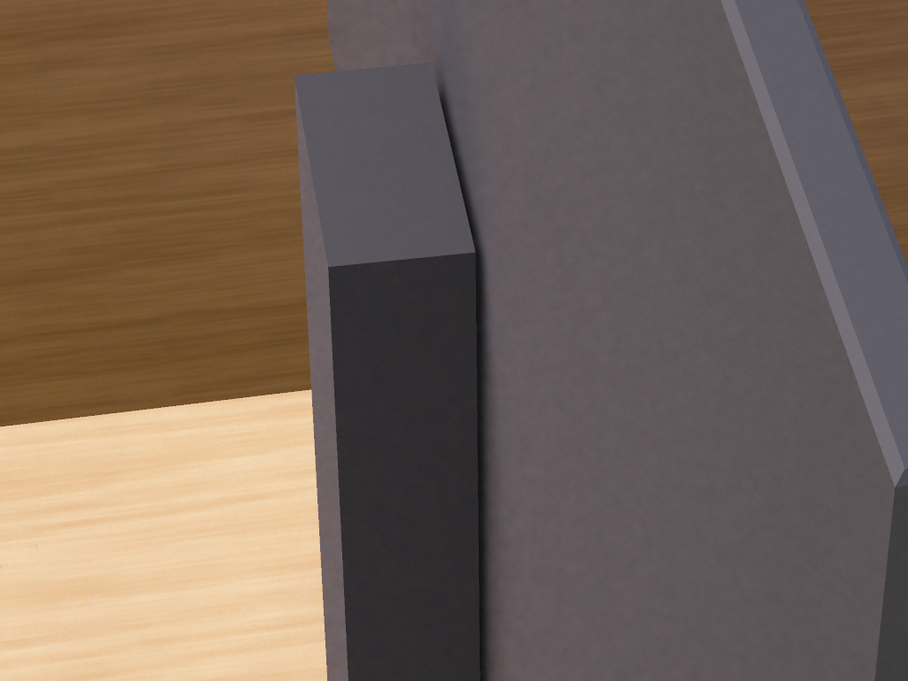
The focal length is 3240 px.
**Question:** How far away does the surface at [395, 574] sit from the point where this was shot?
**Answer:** The z-distance from the camera to the surface at [395, 574] is 0.592 m.

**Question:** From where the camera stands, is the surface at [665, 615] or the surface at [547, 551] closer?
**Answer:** In the depth comparison of the surface at [665, 615] and the surface at [547, 551], the closer one is the surface at [665, 615].

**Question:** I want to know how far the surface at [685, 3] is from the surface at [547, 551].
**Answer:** Taking depth into account, the surface at [685, 3] and the surface at [547, 551] are 0.179 m apart.

